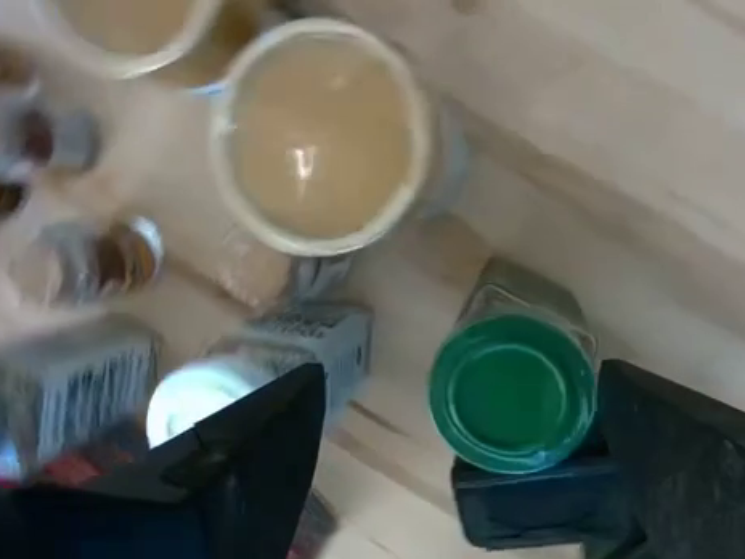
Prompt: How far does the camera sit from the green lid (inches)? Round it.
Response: 5 inches

